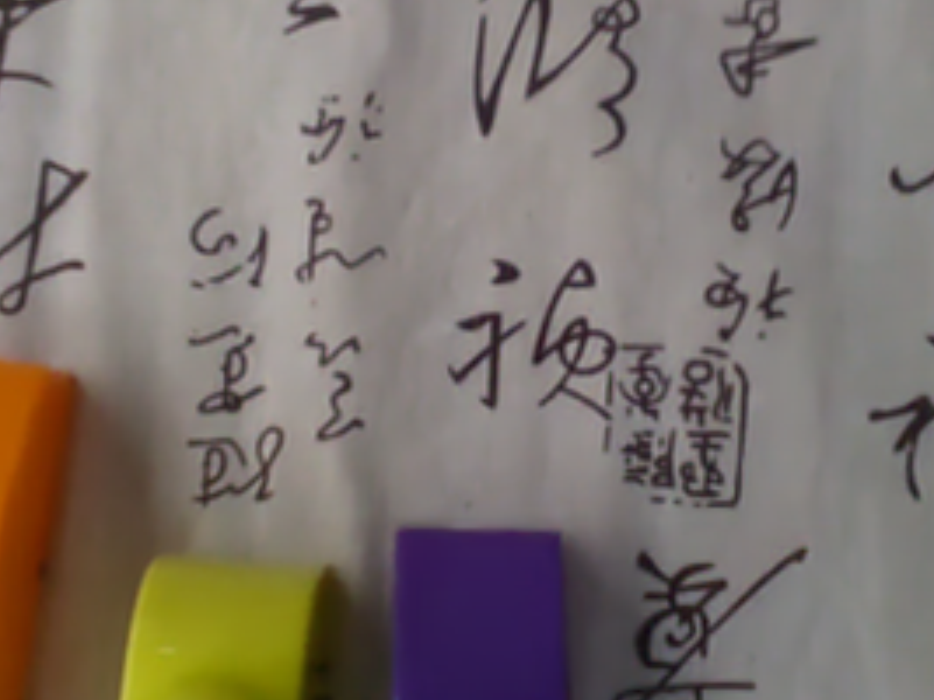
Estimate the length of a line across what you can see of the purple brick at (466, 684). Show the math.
Physical size ~ 2.9 cm
Endpoints: (397, 684), (564, 684)
Apparent size = 564 - 397 = 167 px
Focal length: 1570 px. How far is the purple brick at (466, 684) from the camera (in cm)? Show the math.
Depth = focal length * physical size / apparent size = 1570 * 2.9 / 167 = 27.3 cm
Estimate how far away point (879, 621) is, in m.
0.314
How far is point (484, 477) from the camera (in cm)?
31.3
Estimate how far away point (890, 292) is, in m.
0.319
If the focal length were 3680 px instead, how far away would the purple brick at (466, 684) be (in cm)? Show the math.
Depth = focal length * physical size / apparent size = 3680 * 2.9 / 167 = 63.9 cm
